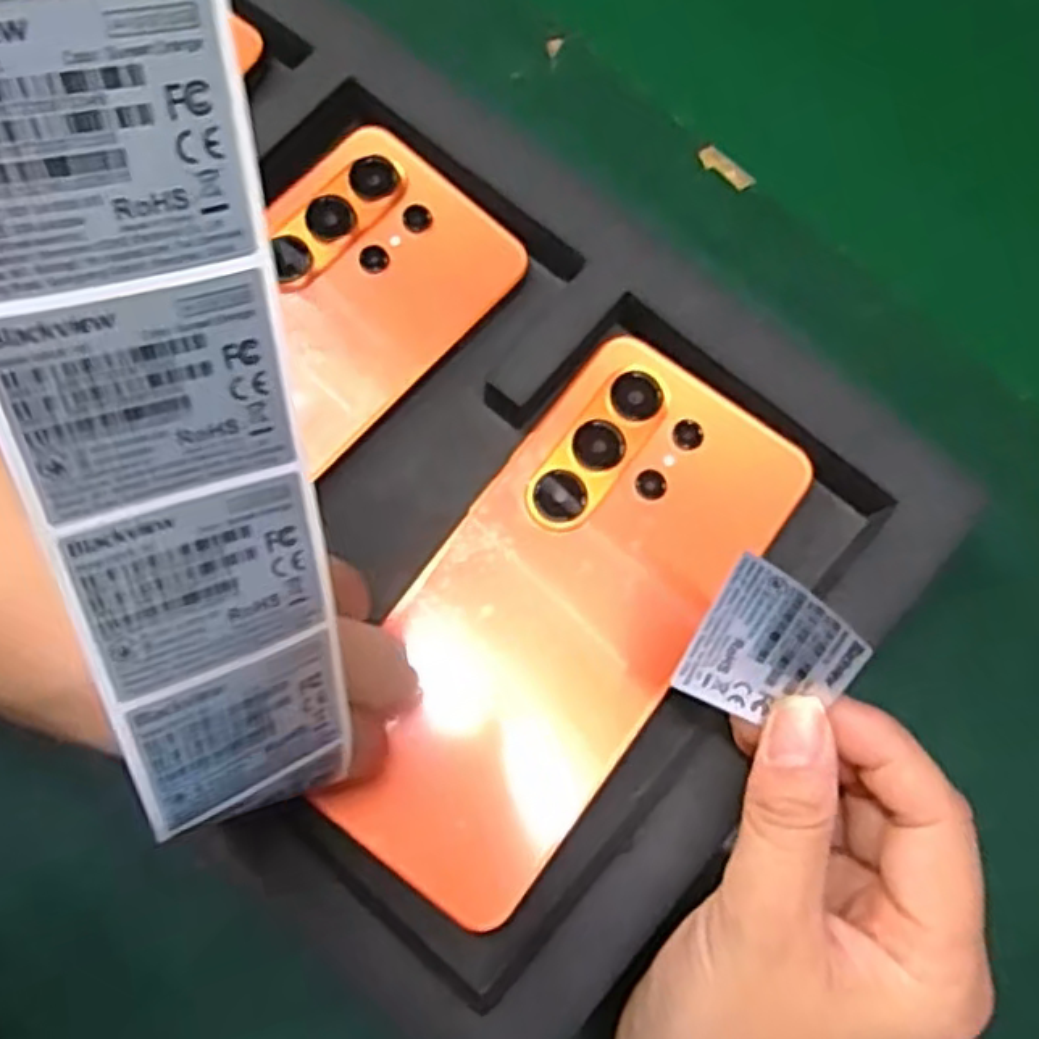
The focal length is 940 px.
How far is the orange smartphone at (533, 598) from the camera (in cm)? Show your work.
Edges: (710, 387), (379, 862)
Real size across the line of sight ≈ 17.1 cm
Size in pixels = √((710 − 379)² + (862 − 387)²) = 579 px
Depth = focal length × real size / size in pixels = 940 × 17.1 / 579 = 27.8 cm
